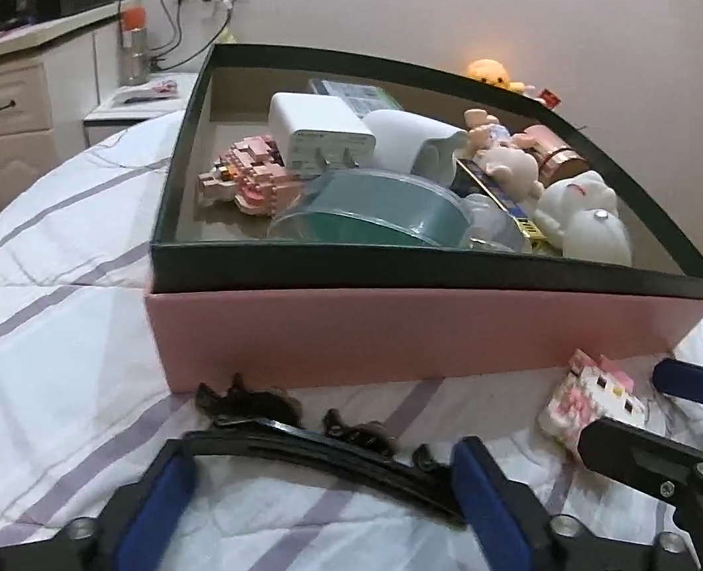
distance from the black hairband located at (x=329, y=454) to the striped bedsheet located at (x=63, y=365) is roughly 9.5 cm
The range from the camera to the black hairband located at (x=329, y=454) is 10.9 cm.
Relative to the camera, the striped bedsheet located at (x=63, y=365) is deeper than the point at (x=65, y=461) by 2.2 cm.
The pink box located at (x=429, y=338) sits 12.5 cm from the camera.
